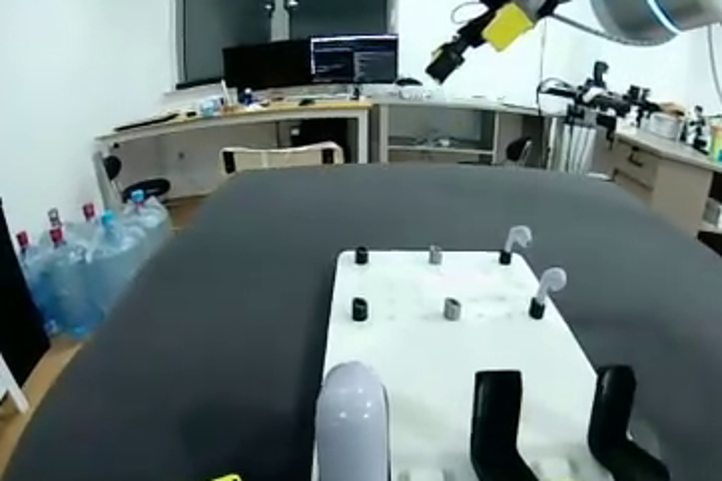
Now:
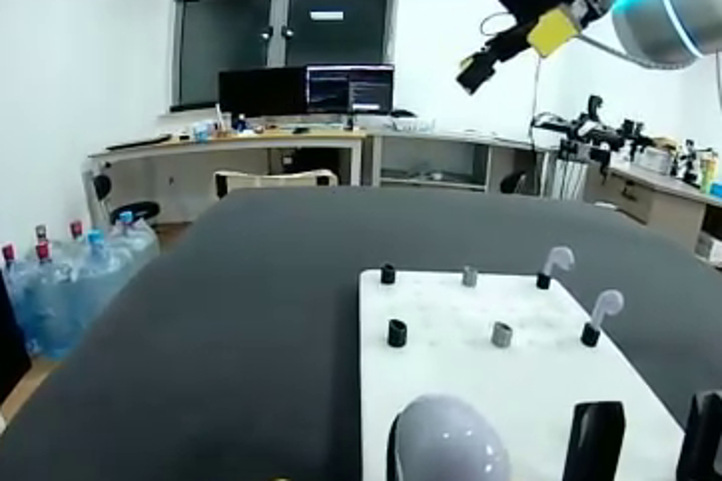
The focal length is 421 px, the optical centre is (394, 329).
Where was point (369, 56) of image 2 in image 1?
[374, 25]
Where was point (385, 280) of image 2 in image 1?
[359, 260]
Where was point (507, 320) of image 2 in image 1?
[459, 295]
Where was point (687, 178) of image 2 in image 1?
[696, 144]
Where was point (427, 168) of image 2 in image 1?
[435, 135]
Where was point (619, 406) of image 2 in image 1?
[516, 374]
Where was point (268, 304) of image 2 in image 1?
[258, 286]
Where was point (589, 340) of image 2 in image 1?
[536, 313]
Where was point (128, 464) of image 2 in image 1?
[141, 423]
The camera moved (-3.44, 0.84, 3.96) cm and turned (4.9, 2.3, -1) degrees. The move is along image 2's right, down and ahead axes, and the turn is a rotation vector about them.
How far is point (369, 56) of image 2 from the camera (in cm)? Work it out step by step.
Match in image 1: (374, 25)
Lens distortion: too large to triangulate
Estimated depth: about 239.1 cm
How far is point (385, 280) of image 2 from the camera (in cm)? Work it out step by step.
Match in image 1: (359, 260)
Lens distortion: small
Without the rotation = (359, 260) rotated by (-4.9, -2.3, 1) degrees = (343, 296)
Shift in x = 343 - 385 = -42 px
Pixels from centre = 343 - 394 = -51 px
Depth = (focal length * move right - pixels from centre * move ahead) / shift = (421 * (-3.44) - (-51) * 3.96) / (-42) = (-1448.24 - (-201.96)) / (-42) = -1246.28 / (-42) = 29.7 cm
